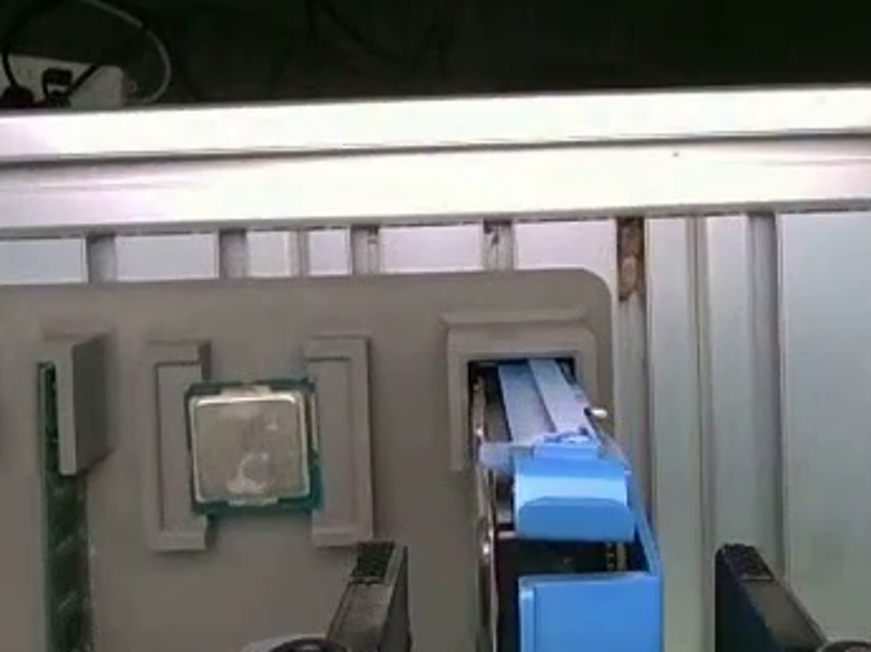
Question: If the processor chip near (247,449) is the target, which direction of camera turn would worsen the aim, left or right?
Answer: right

Question: To drag the processor chip near (247,449) toward the middle of the image, which side of it do you hold, left or right?
Answer: right

